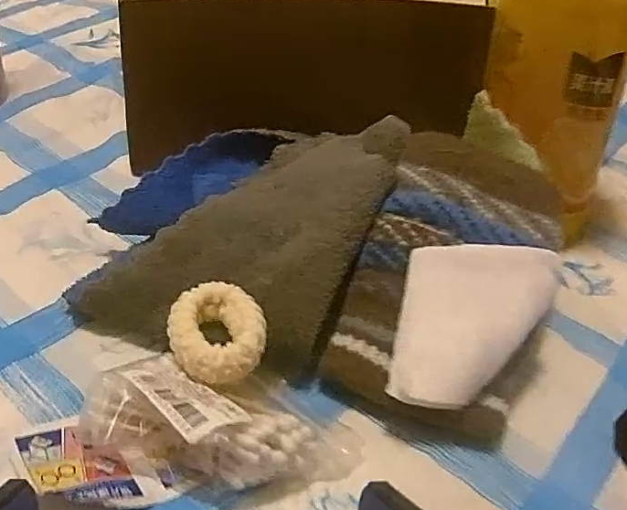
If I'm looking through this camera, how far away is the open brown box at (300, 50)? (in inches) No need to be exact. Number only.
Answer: 16
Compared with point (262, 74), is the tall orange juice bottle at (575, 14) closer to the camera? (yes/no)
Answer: yes
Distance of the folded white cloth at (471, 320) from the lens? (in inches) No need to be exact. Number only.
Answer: 11
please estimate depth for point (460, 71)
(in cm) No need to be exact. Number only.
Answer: 43
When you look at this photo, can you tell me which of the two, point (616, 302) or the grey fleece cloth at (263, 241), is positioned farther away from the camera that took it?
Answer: point (616, 302)
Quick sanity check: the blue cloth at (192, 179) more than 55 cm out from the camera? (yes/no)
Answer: no
